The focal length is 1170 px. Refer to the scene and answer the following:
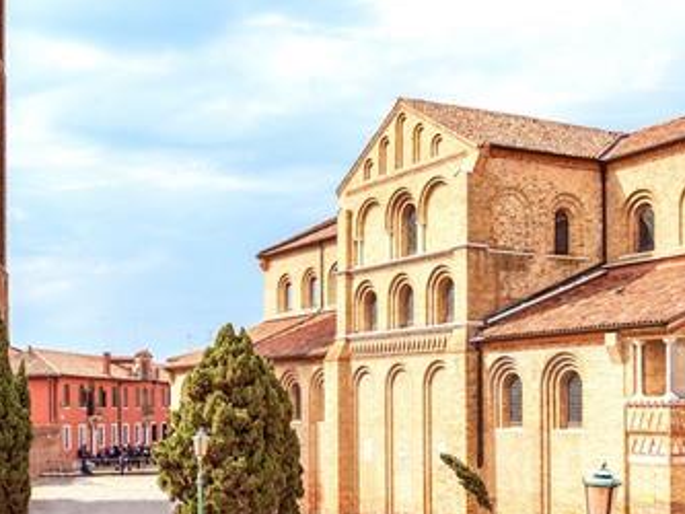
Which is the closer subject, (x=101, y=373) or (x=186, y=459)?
(x=186, y=459)

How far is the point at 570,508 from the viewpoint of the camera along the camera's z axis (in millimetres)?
29045

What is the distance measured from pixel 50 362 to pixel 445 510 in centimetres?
4579

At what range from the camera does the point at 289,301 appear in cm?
5112

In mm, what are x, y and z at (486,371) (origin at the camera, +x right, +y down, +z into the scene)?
(3902, 3077, 32324)

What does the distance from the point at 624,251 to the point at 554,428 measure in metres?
7.10

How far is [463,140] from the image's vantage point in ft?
108

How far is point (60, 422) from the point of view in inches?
2872

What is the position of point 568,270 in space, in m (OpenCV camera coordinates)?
(6.56, 0.36, 34.36)

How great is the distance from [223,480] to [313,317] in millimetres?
21905

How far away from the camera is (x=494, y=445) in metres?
31.9

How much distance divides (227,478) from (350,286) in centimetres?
1383

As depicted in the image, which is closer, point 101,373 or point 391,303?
point 391,303

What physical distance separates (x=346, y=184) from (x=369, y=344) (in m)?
5.47

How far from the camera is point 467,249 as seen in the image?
32359 mm

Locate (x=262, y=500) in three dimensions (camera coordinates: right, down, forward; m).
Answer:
(-1.72, 5.13, 25.15)

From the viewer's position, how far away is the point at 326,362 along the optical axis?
39028 millimetres

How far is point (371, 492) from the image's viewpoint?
3718 centimetres

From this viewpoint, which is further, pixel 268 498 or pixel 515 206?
pixel 515 206

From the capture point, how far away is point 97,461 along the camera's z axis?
7065cm

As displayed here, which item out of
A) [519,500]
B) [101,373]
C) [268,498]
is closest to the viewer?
[268,498]

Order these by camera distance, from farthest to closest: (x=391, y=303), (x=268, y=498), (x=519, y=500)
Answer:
(x=391, y=303), (x=519, y=500), (x=268, y=498)

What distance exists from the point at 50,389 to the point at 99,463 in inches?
218
